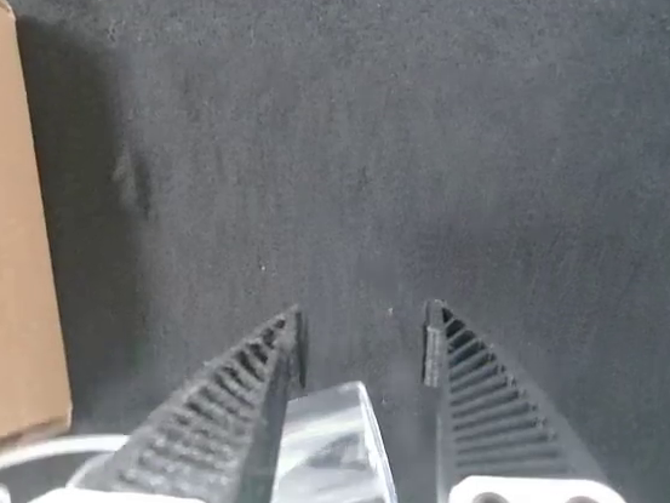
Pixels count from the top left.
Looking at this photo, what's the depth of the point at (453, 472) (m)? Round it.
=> around 0.08 metres
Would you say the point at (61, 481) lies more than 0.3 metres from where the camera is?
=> no
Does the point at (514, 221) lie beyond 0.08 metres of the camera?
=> yes
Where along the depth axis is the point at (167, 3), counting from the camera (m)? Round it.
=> around 0.20 metres
